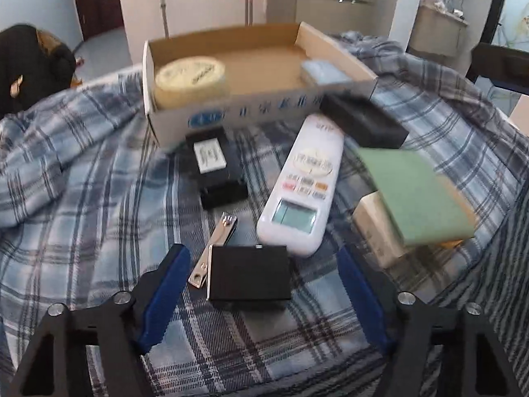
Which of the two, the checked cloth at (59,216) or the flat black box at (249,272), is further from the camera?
the checked cloth

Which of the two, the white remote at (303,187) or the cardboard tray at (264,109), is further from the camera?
the cardboard tray

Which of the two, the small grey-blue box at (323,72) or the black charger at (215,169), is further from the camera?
the small grey-blue box

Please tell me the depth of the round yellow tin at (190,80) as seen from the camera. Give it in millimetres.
about 195 millimetres

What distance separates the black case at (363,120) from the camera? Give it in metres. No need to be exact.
about 0.20 metres

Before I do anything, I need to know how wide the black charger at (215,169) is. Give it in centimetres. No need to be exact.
about 3 centimetres

